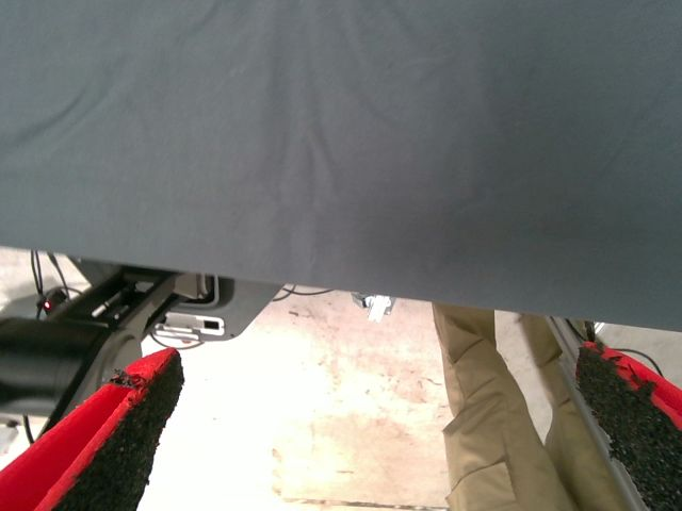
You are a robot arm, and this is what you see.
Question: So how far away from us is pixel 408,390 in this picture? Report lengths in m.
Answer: 1.647

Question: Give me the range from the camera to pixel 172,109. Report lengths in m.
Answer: 0.197

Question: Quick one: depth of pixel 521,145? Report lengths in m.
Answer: 0.203

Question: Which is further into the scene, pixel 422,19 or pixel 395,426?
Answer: pixel 395,426

